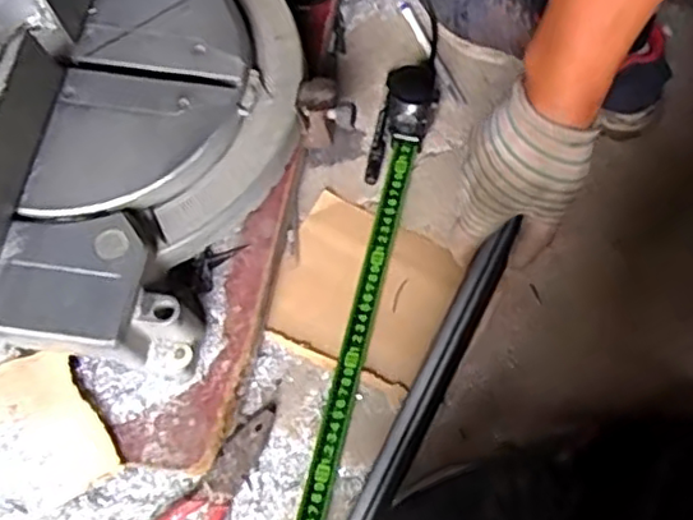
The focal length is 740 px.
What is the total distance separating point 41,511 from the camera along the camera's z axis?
0.63m

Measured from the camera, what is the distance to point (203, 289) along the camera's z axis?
672 mm

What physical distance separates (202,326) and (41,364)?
5.23 inches

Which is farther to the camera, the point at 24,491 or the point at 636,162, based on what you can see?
the point at 636,162

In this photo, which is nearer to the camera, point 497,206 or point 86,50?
point 497,206

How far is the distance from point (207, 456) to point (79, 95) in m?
0.32

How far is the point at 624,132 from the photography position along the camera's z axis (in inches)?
28.25

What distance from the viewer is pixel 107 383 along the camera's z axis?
64.7 centimetres

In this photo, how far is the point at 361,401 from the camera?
25.62 inches

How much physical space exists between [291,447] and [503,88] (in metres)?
0.41

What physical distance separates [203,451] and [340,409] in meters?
0.12

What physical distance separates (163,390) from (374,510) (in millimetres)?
204

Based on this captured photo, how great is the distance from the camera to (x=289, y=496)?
631 millimetres

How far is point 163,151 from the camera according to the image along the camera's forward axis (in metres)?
0.64

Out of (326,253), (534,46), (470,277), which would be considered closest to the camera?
(534,46)

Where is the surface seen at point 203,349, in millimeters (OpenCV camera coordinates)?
(-118, 76, 651)

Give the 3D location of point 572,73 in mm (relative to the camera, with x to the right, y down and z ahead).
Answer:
(139, -114, 445)

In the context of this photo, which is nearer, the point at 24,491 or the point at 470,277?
the point at 470,277

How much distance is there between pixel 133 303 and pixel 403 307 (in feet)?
0.76

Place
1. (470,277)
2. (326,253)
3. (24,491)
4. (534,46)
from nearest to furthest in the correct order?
(534,46) < (470,277) < (24,491) < (326,253)

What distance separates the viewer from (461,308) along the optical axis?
558mm

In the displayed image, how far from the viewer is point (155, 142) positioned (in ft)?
2.10

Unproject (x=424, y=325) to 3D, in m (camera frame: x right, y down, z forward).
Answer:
(0.074, 0.060, 0.685)
